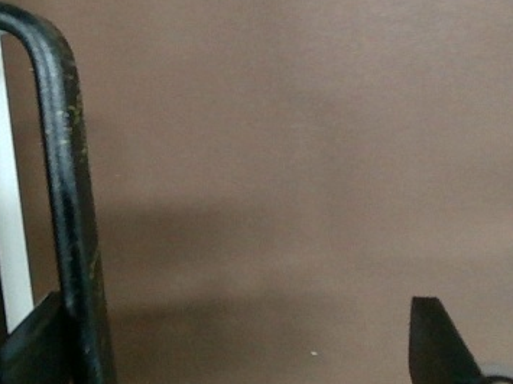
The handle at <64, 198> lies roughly 6.7 cm from the fingertips.
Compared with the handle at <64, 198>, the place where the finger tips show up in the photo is lower.
